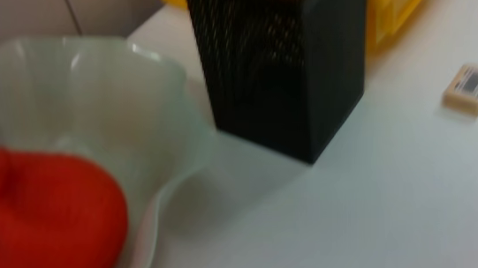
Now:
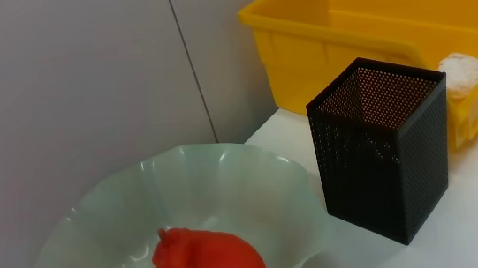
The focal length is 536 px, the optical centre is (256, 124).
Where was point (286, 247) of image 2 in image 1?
[158, 170]
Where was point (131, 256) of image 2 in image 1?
out of view
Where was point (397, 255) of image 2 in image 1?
[298, 178]
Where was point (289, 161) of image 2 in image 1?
[161, 57]
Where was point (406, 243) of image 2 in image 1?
[311, 162]
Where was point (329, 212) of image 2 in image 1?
[217, 127]
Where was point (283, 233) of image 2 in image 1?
[154, 152]
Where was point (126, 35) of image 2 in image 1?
out of view
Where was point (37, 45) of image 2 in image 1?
out of view
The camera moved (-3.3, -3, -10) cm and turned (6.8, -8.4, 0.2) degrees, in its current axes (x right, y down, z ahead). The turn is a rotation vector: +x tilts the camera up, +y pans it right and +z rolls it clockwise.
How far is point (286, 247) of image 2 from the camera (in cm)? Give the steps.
Same point in image 1: (158, 170)
Lens distortion: small
Without the rotation = (158, 170) rotated by (-6.8, 8.4, -0.2) degrees = (237, 234)
Parallax in x = 237 - 286 = -49 px
Pixels from centre = 237 - 256 = -19 px
Depth = (focal length * move right - pixels from centre * move ahead) / parallax = (536 * (-3.3) - (-19) * (-10)) / (-49) = (-1768.8 - 190) / (-49) = -1958.8 / (-49) = 40.0 cm
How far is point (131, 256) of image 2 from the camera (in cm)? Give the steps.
Same point in image 1: out of view, so can't triangulate
Estimated depth: about 43.9 cm
